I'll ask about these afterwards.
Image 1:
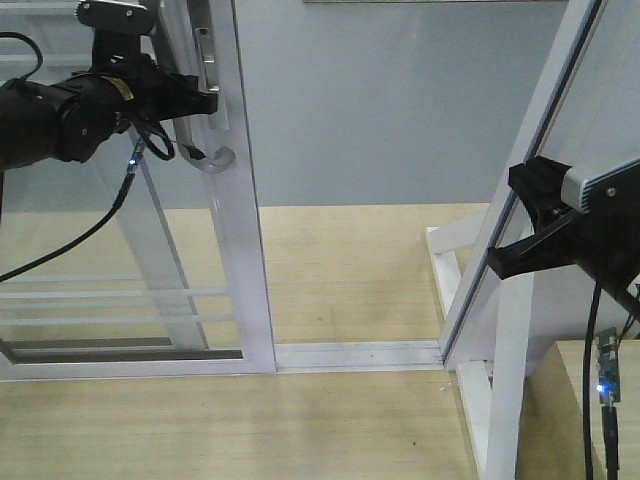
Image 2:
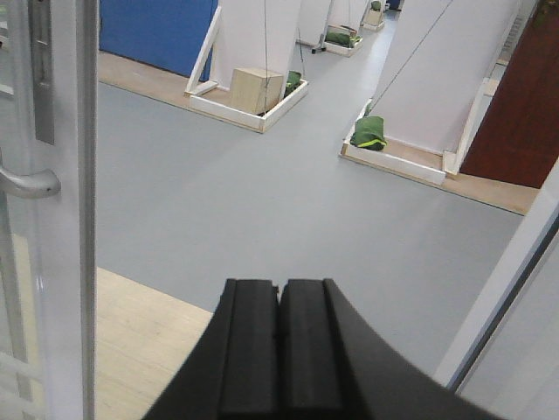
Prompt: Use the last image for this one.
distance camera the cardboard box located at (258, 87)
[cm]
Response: 268 centimeters.

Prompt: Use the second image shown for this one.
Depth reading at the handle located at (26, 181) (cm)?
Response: 48 centimeters.

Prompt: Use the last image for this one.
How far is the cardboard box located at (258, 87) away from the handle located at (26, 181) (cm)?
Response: 230 centimeters.

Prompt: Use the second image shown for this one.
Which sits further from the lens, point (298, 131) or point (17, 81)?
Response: Point (298, 131).

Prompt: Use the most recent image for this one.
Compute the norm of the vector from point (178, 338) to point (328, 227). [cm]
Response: 89 centimeters.

